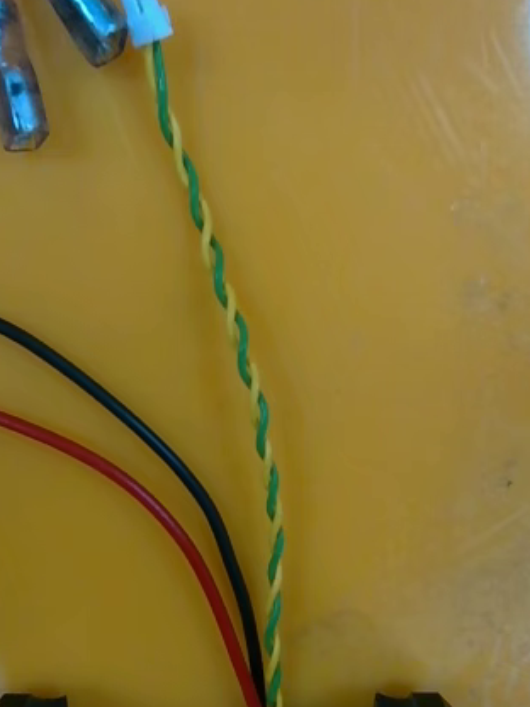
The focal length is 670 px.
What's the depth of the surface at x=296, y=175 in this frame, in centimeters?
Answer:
Roughly 8.5 cm from the viewpoint.
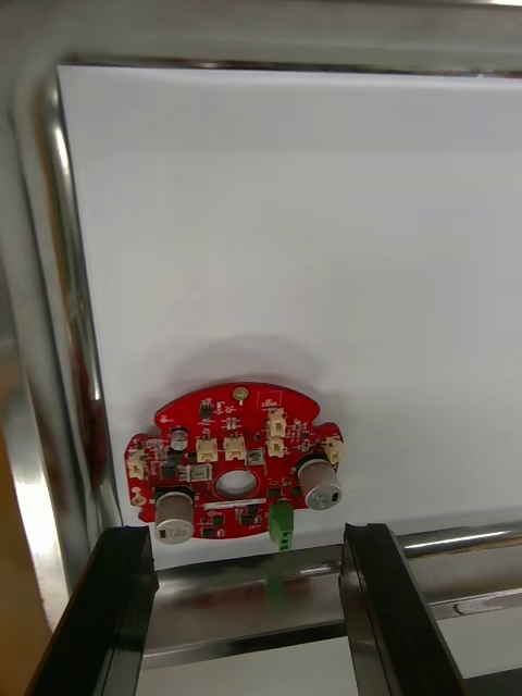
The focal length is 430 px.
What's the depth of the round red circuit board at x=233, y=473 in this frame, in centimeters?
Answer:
Roughly 18.3 cm from the viewpoint.
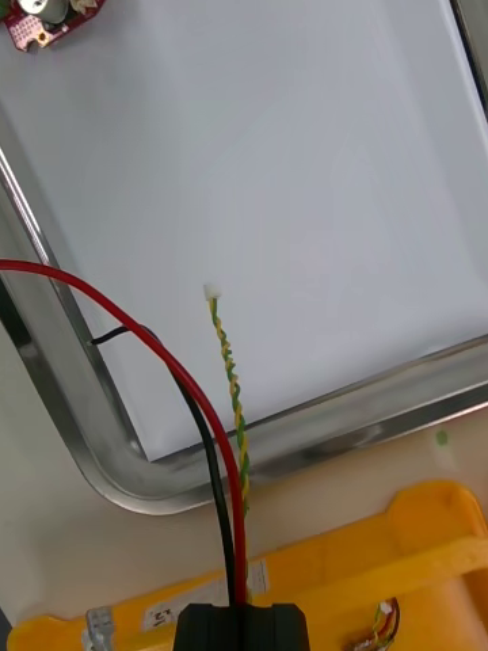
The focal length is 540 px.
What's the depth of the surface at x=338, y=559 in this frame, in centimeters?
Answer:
Roughly 24.4 cm from the viewpoint.
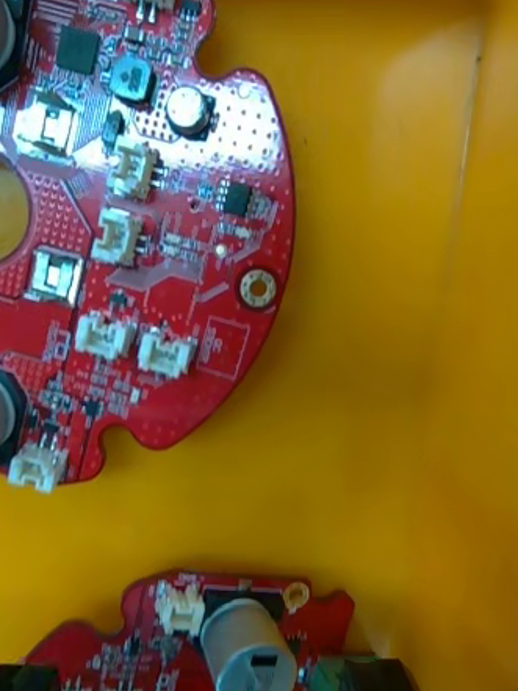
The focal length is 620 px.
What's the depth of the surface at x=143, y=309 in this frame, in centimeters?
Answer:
Roughly 10.5 cm from the viewpoint.
